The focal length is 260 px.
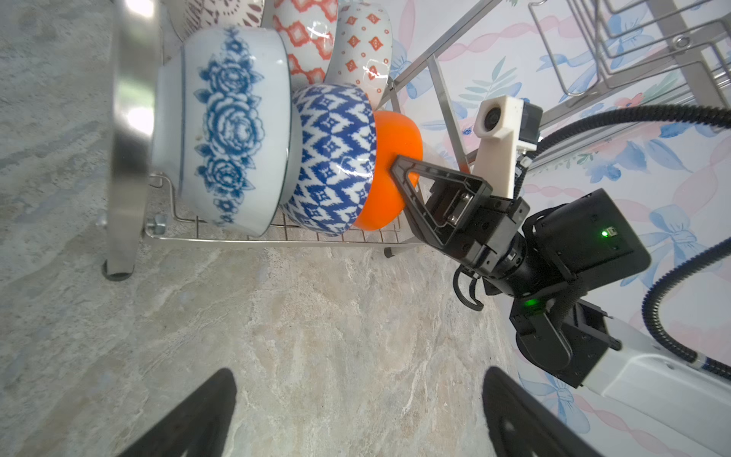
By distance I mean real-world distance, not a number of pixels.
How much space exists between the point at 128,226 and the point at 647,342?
407mm

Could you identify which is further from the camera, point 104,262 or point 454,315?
point 454,315

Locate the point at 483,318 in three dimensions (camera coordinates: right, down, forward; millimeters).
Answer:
(285, 180, 588)

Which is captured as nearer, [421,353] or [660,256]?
[421,353]

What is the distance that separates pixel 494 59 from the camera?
489 millimetres

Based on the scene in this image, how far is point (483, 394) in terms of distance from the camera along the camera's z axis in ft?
0.312

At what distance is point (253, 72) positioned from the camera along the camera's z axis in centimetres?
11.7

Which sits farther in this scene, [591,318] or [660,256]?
[660,256]

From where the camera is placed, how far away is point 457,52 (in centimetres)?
47.1

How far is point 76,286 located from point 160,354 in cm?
6.4

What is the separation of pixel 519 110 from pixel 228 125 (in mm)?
232

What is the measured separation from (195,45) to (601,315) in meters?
0.389

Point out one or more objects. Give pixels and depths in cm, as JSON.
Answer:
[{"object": "zigzag bowl", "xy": [332, 158], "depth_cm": 16.5}]

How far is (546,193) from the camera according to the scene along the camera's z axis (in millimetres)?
739

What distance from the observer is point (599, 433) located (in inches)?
22.79

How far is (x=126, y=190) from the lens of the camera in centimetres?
9.7

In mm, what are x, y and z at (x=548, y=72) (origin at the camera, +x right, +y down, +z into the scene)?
(387, -309, 524)

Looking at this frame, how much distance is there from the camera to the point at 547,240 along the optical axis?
234 mm
